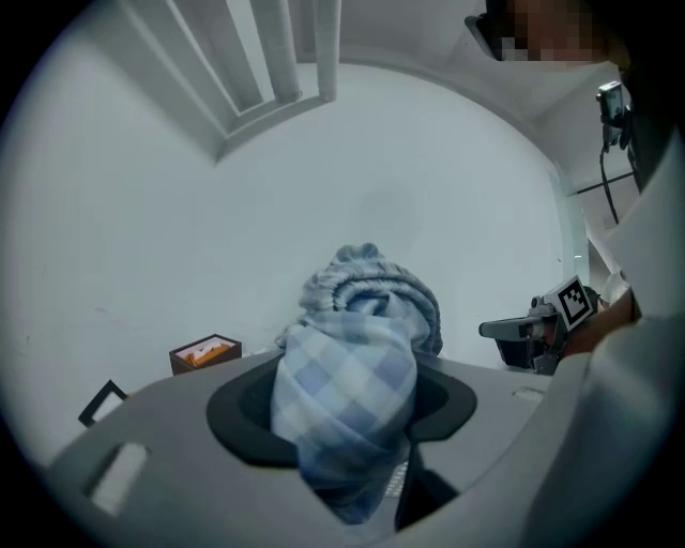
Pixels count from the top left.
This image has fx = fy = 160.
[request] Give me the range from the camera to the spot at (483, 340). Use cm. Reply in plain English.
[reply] The distance from the camera to the spot at (483, 340) is 60.7 centimetres.
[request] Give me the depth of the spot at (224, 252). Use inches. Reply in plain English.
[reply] From the viewpoint of this photo, the spot at (224, 252) is 22.7 inches away.
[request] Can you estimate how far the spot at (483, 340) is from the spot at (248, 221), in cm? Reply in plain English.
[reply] The distance from the spot at (248, 221) to the spot at (483, 340) is 119.6 centimetres.
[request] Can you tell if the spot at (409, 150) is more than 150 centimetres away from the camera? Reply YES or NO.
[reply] NO
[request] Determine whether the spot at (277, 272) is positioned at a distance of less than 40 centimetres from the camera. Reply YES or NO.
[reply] NO
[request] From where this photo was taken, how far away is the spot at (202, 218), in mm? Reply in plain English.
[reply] Looking through the camera, the spot at (202, 218) is about 572 millimetres away.
